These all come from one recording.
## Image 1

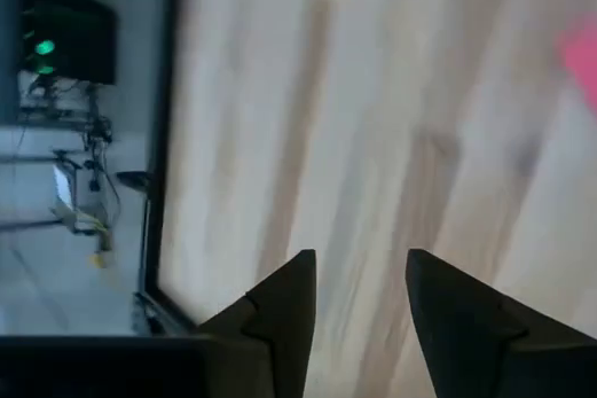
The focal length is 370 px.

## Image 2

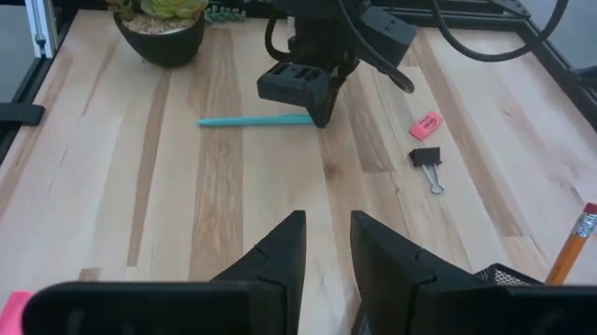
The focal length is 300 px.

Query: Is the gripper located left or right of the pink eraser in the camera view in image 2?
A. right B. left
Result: B
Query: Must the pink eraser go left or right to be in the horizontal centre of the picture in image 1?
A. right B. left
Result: B
